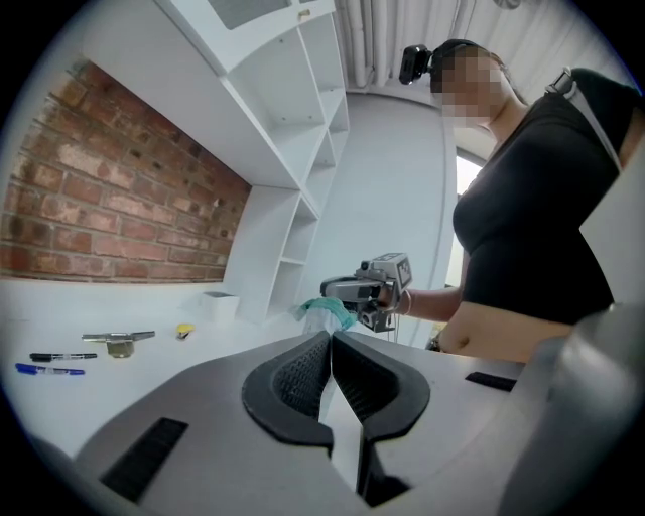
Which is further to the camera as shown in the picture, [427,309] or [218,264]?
[218,264]

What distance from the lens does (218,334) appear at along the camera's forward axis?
353 millimetres

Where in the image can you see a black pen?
[60, 356]

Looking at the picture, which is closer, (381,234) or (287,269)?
(287,269)

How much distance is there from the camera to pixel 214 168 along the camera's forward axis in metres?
0.44

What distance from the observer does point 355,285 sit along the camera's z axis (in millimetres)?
234

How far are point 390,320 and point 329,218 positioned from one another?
793mm

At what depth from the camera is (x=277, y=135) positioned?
545 mm

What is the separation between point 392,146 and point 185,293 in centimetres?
145.3

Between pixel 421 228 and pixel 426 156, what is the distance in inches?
22.98

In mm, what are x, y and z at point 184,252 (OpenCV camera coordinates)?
(-511, -24, 435)

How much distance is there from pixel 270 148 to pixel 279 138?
34.5 centimetres

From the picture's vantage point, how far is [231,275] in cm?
53.9

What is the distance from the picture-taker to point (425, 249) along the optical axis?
2.787ft

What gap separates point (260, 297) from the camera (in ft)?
1.67

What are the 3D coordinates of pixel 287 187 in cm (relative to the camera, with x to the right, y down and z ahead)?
(-14.3, -26.3, 52.5)

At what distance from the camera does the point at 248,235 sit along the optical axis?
21.24 inches

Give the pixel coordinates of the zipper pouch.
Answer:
(325,315)

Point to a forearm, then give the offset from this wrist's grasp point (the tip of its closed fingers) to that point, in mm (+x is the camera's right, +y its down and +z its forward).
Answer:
(438, 301), offset (240, 42, 177)

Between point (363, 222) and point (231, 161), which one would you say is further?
point (363, 222)

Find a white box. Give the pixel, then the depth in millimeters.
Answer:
(219, 305), 398 millimeters
